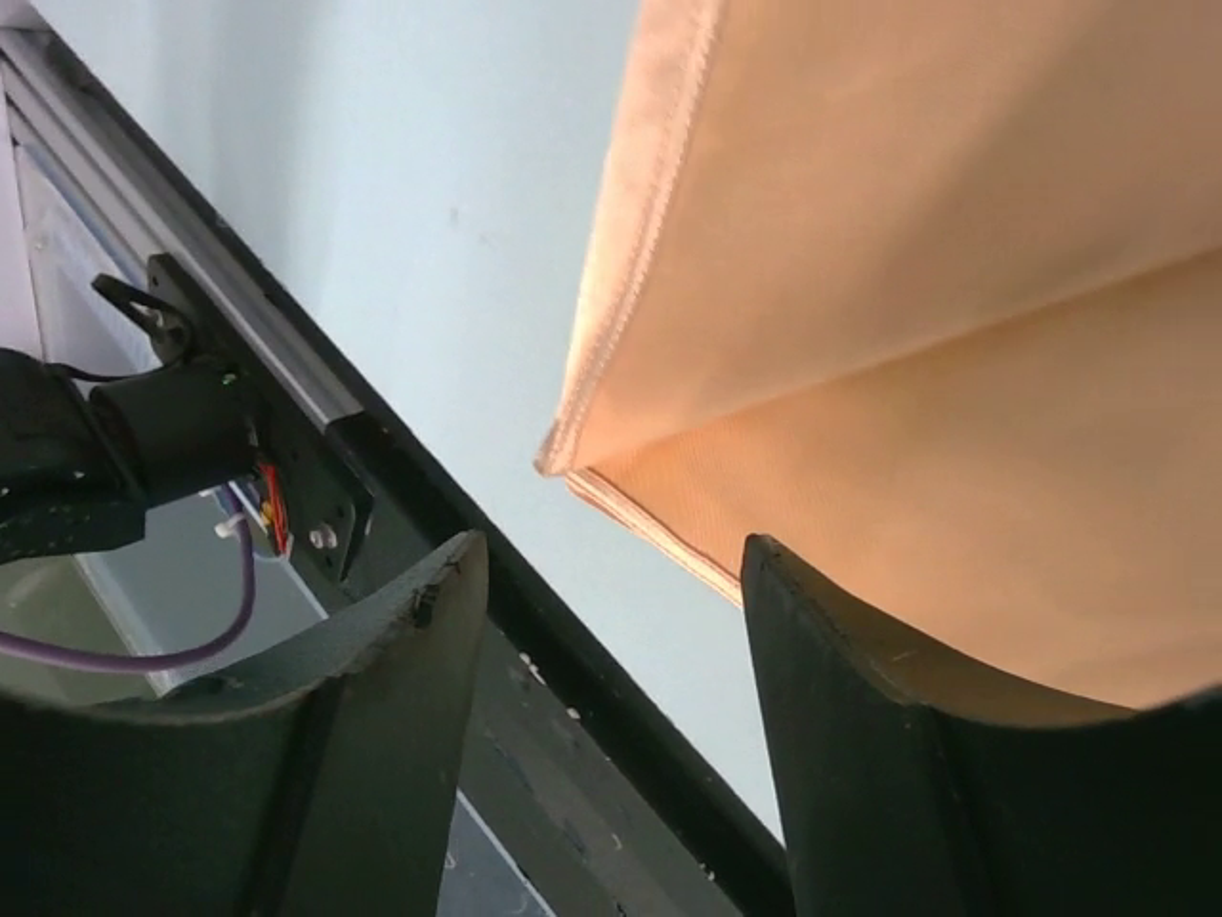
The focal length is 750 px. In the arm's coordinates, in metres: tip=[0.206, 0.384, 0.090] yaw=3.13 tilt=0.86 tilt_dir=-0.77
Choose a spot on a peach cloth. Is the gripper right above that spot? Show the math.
Peach cloth: pixel (898, 333)
Going straight down, the gripper lands at: (781, 460)
Error right in the image ≈ 0.028 m
Error up in the image ≈ 0.036 m
Image right, in the arm's axes = (cos(yaw), sin(yaw)) = (cos(3.13), sin(3.13)) = (-1.000, 0.012)
Image up, in the arm's axes = (-sin(yaw), cos(yaw)) = (-0.012, -1.000)
Move = error right × image right + error up × image up = 0.028 × (-1.000, 0.012) + 0.036 × (-0.012, -1.000) = (-0.028, -0.036) m
New position = tip + move = (0.206, 0.384) + (-0.028, -0.036) = (0.178, 0.348) m
Length of the move = √((-0.028)² + (-0.036)²) = 0.046 m
Lined up (within 0.02 m)? 0.046 ≥ 0.02, so no
